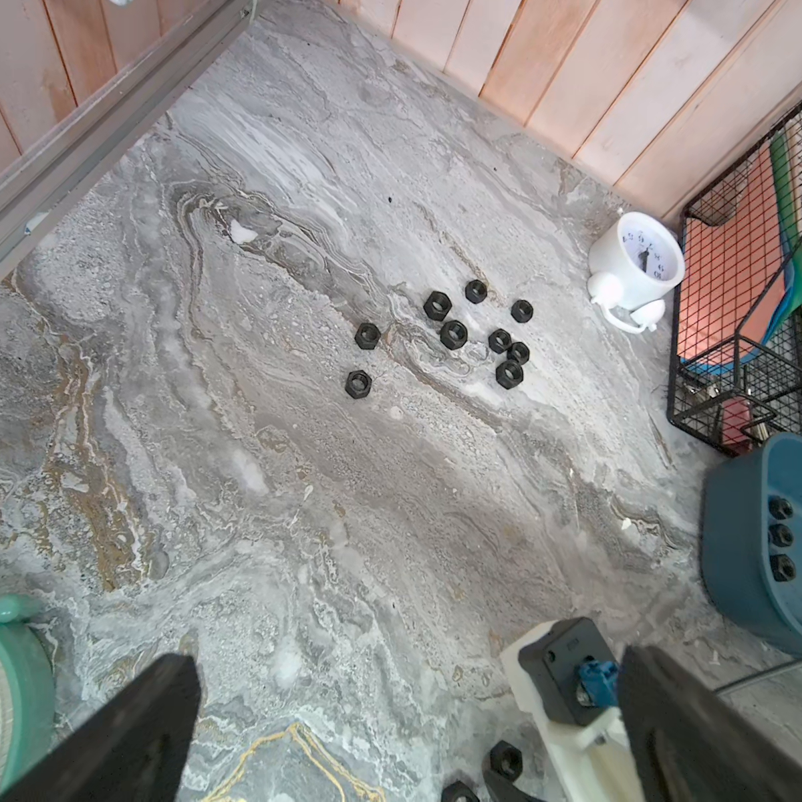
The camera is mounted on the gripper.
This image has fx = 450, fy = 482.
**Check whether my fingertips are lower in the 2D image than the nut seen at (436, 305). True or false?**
True.

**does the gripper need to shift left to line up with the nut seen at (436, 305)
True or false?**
False.

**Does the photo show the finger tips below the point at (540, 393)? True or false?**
True.

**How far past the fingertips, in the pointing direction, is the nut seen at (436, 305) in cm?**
About 32.0 cm.

